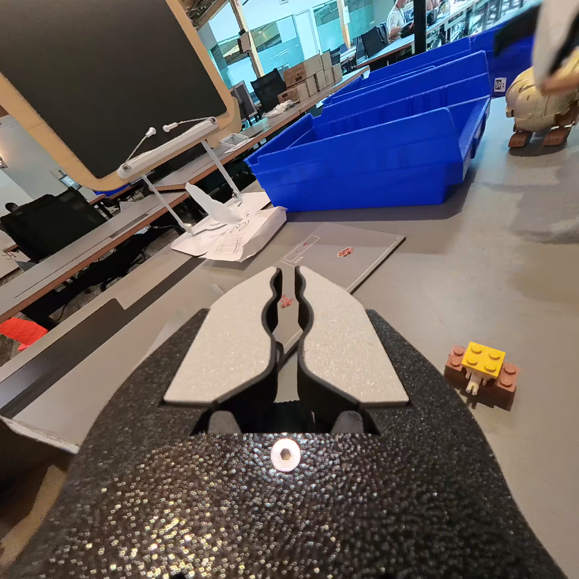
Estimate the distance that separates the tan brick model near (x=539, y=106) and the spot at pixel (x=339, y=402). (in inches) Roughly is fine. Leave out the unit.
16

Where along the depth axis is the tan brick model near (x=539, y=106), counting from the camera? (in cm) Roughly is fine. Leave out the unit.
26

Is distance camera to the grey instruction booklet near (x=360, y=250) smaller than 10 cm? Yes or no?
No.

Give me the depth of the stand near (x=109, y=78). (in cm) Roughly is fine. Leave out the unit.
40

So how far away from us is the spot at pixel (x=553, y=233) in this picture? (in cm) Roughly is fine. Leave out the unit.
20

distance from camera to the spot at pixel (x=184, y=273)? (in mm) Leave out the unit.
411

